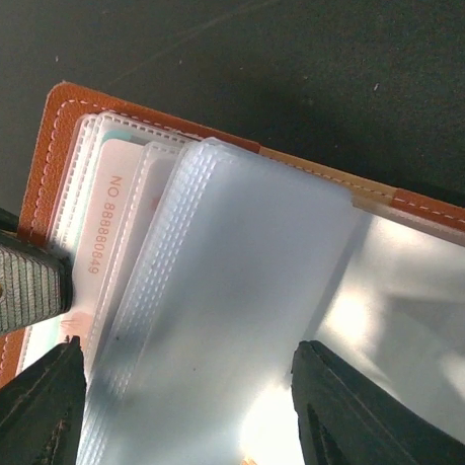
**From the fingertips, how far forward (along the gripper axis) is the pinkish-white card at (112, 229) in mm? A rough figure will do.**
16 mm

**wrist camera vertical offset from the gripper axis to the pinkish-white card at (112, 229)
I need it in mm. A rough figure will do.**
28 mm up

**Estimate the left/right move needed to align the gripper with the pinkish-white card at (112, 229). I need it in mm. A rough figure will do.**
19 mm left

